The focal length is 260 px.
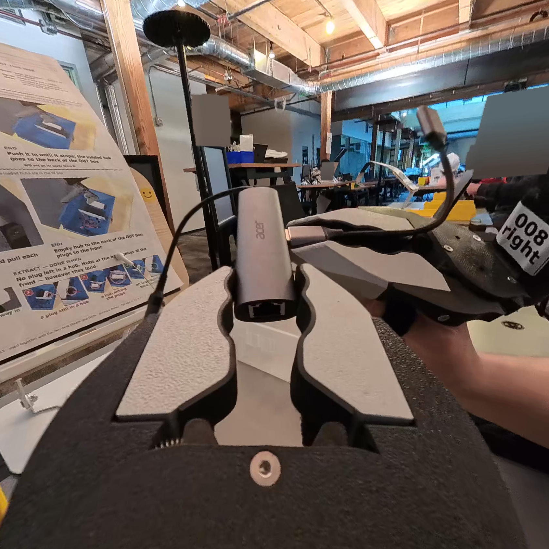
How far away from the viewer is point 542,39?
4.072 m

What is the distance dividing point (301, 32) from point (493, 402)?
20.979 ft

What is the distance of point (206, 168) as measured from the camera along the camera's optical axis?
3.014ft

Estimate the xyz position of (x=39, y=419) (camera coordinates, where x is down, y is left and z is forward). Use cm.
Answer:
(20.6, 33.5, 35.6)

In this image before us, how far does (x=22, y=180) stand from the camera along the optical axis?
0.307m

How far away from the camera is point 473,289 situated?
157mm

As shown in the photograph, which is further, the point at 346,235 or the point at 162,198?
the point at 162,198

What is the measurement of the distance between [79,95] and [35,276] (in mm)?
311

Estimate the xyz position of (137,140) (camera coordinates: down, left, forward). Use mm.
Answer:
(-1366, 1402, 2693)

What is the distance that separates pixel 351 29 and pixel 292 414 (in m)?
6.721

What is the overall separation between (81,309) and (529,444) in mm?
545

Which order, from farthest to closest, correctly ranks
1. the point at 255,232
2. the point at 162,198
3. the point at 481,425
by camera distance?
the point at 162,198 → the point at 481,425 → the point at 255,232

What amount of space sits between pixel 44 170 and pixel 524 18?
6.510 metres

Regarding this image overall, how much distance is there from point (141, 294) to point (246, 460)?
378mm

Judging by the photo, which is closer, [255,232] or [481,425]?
[255,232]

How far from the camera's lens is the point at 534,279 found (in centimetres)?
17.1

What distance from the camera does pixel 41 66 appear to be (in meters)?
0.402

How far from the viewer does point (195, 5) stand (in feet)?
8.637

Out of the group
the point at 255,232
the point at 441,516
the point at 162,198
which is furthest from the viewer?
the point at 162,198

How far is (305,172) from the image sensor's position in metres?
5.000

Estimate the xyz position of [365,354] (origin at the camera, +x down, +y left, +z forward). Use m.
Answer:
(0.024, -0.027, 0.078)

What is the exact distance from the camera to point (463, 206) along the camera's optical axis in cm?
159.0

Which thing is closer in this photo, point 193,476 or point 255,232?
point 193,476
